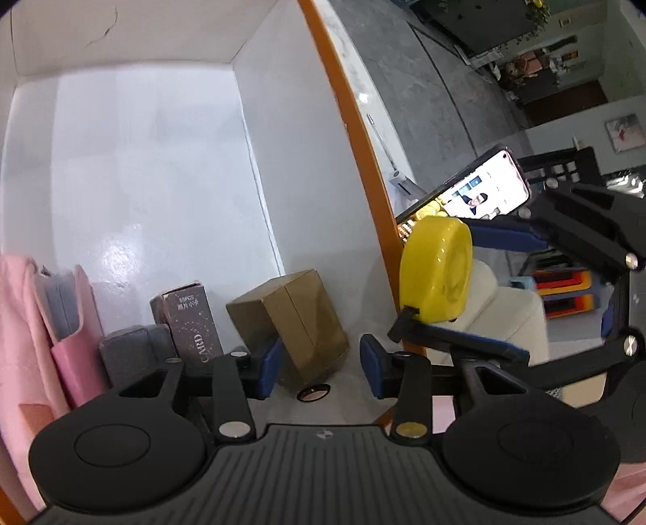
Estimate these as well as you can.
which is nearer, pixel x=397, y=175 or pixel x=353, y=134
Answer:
Pixel x=353, y=134
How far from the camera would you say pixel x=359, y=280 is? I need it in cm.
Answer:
18 centimetres
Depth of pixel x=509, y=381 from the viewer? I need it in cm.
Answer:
7 centimetres
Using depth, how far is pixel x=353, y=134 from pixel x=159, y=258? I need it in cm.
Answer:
14 centimetres
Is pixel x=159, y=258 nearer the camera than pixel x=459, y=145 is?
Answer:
Yes
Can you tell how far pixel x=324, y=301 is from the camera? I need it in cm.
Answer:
19 centimetres
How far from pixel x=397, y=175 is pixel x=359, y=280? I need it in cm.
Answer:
19 centimetres
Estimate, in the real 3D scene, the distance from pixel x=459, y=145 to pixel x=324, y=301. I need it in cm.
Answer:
180 centimetres
